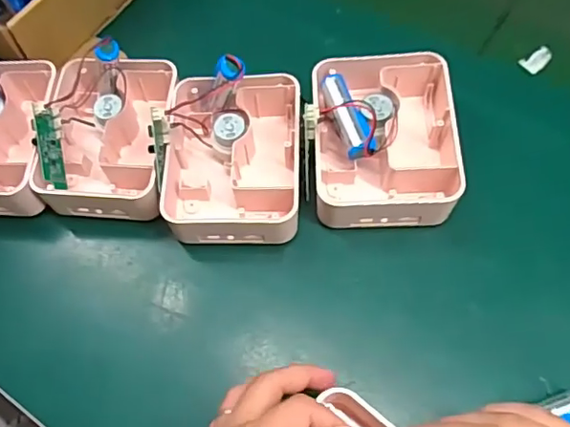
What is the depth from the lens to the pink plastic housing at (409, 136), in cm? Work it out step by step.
Opposite edges: (389, 54), (389, 227)
Physical span parallel to the image plane: about 13.0 cm
Span in pixels = 227 - 54 = 173 px
Focal length: about 540 px
Distance from the camera = focal length * physical span / span in pixels = 540 * 13.0 / 173 = 40.6 cm
